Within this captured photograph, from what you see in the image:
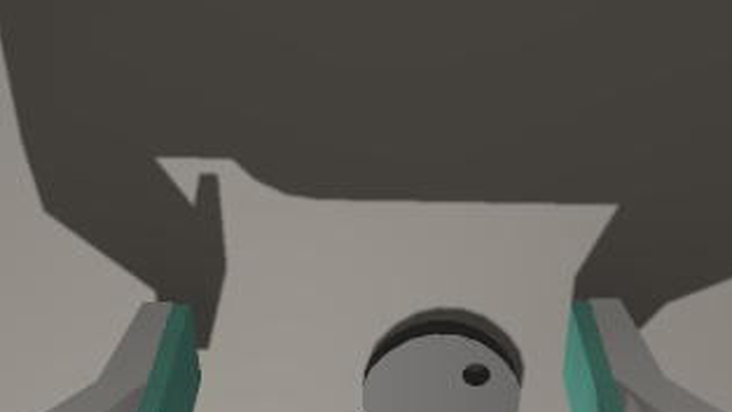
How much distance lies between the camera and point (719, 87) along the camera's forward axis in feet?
0.37

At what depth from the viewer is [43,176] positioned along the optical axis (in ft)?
0.40

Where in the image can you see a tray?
[351,174]

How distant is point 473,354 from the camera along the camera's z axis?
0.422 feet

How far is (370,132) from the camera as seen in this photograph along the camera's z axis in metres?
0.12

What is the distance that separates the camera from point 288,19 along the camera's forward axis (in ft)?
0.37

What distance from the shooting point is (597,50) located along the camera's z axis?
112 millimetres

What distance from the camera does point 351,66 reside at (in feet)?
0.38
